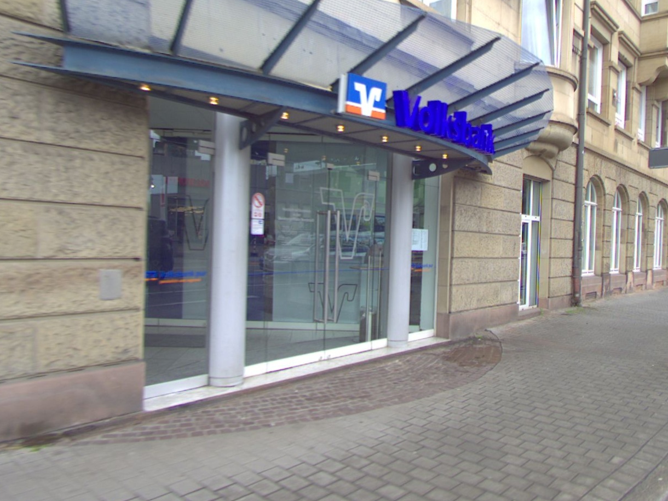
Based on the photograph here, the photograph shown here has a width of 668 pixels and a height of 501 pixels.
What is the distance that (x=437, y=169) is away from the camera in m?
7.02

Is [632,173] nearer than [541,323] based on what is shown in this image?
No

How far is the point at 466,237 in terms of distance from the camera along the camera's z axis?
8.07 meters

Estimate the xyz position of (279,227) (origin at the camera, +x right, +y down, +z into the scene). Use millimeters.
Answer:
(-835, -344, 8493)

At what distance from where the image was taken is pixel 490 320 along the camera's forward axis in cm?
879

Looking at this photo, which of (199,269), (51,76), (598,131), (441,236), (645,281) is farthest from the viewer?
(645,281)

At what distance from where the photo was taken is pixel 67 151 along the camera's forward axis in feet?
12.7

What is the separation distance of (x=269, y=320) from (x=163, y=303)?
1668 millimetres

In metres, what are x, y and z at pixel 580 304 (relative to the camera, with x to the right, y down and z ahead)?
(5.34, 1.12, 11.68)

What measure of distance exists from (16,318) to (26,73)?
159 cm

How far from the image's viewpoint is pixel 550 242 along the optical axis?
10.8 metres

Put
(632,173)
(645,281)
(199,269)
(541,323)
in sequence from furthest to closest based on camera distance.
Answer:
(645,281) → (632,173) → (541,323) → (199,269)

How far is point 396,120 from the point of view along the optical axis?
4865mm

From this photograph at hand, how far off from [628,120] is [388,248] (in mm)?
11316

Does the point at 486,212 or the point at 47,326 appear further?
the point at 486,212

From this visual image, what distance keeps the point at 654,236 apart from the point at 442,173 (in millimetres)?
12121

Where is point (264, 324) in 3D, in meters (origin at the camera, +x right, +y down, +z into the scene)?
(-1.05, 1.08, 8.31)

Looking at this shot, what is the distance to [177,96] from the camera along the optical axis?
14.3ft

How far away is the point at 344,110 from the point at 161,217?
4.86m

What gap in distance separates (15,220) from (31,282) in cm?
41

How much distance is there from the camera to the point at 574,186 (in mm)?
11475

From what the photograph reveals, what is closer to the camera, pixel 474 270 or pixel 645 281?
pixel 474 270

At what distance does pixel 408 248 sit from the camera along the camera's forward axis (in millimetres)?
8229
